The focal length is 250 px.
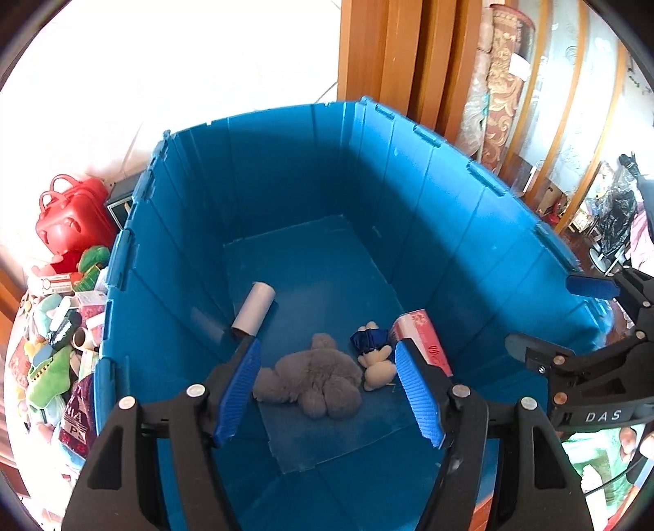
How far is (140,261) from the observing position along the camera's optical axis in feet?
0.552

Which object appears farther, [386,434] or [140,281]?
[386,434]

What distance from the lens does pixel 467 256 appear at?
295mm

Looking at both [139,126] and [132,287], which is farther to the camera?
[139,126]

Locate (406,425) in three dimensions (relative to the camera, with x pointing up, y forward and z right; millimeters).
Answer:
(-236, 336, 127)

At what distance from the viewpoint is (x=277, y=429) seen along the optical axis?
1.067 feet

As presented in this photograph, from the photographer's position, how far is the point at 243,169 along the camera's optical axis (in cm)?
44.8

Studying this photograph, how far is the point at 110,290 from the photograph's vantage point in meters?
0.124

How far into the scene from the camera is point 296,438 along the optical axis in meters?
0.320

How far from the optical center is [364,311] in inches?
18.19

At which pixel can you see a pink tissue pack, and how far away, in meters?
(425, 339), 0.331 meters

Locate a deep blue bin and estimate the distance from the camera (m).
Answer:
[286, 163], 0.476 m

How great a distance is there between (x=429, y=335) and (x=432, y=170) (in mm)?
237

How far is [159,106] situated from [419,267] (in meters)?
0.749

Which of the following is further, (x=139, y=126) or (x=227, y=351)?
(x=139, y=126)

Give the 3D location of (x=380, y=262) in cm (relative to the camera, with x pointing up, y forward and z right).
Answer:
(3.1, 51.0, 11.2)

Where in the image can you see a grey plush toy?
[315, 380]

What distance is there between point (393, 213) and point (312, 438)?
0.398m

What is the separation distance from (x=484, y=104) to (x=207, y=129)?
98.2 centimetres

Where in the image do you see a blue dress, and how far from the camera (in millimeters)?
[370,340], 387 millimeters

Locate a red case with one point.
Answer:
(74, 221)

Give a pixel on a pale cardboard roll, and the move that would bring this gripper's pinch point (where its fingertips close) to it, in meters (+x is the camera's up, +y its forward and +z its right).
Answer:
(254, 313), offset (-0.026, 0.279, -0.122)

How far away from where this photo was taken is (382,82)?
558mm
